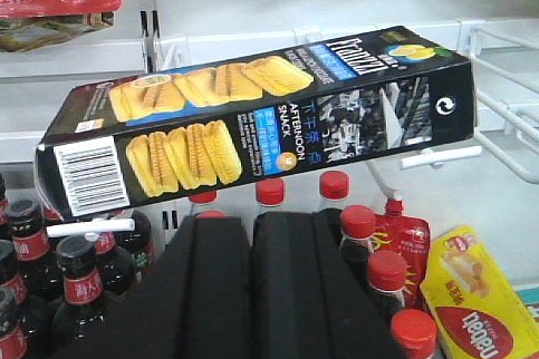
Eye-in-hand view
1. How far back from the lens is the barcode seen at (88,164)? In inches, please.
9.5 inches.
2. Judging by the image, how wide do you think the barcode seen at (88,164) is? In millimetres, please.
25 millimetres.
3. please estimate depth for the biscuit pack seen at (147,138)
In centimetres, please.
24.1 centimetres.
